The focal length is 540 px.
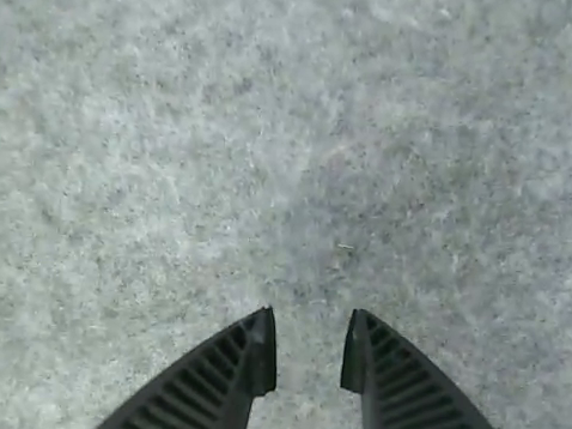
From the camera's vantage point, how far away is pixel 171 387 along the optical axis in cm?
10.0

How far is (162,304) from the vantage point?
0.531 ft

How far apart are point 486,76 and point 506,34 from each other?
13 millimetres

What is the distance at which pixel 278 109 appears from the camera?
16.2 cm

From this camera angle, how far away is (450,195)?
155 mm

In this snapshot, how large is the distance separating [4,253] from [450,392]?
136mm

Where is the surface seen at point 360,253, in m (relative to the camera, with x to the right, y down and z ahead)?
(0.022, 0.011, 0.157)

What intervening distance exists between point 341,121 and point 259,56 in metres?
0.031

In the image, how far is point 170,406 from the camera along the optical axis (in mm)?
95

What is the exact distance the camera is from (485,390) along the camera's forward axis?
15.1cm

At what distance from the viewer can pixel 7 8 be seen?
172mm

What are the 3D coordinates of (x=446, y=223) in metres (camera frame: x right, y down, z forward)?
(0.046, 0.003, 0.155)

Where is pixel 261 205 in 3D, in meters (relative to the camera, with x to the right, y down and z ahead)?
(-0.007, -0.003, 0.161)

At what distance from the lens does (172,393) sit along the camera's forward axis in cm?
9.9

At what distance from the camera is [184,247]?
16.2 cm

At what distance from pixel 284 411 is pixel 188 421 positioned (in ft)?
0.227

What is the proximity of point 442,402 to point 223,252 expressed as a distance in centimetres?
8.2

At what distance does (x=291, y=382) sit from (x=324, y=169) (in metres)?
0.063
